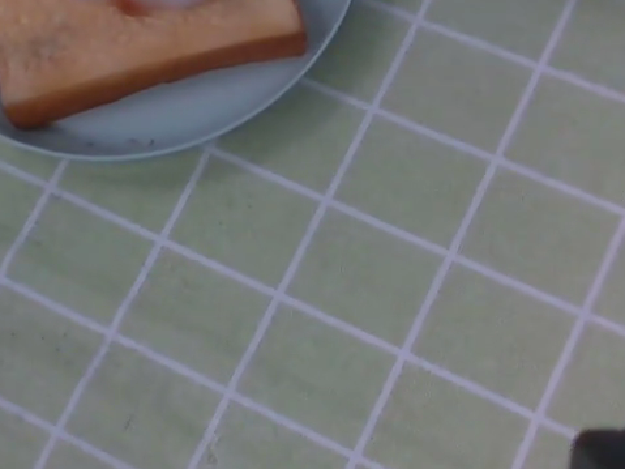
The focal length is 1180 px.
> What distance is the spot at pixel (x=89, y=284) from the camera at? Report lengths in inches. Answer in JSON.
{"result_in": 16.8}
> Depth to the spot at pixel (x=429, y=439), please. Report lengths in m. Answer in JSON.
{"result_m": 0.407}
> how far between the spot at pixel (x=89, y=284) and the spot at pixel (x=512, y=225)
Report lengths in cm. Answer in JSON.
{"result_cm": 15.3}
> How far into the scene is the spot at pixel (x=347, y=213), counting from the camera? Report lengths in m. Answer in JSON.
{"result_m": 0.432}
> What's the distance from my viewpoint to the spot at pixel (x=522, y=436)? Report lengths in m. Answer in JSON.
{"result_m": 0.407}
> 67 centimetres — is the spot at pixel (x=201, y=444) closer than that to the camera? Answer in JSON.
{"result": true}
